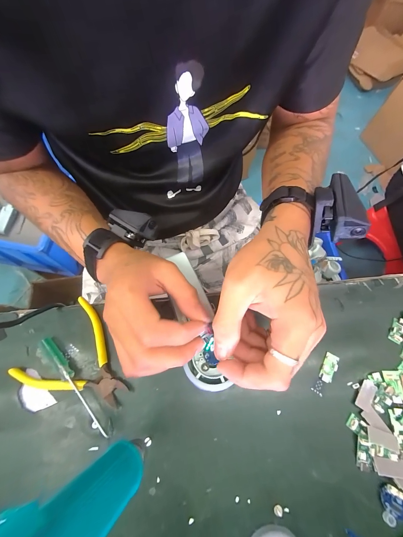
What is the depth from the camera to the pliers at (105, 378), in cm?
24.9
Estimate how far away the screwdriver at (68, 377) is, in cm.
24.1
